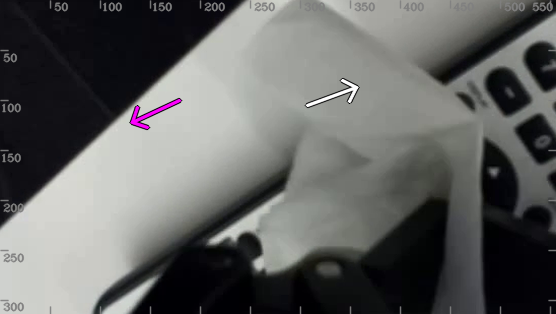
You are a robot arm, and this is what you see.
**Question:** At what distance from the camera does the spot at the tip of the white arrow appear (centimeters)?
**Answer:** I'd estimate 16.7 cm.

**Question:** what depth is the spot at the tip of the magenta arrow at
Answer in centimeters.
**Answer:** Close to 19.9 cm.

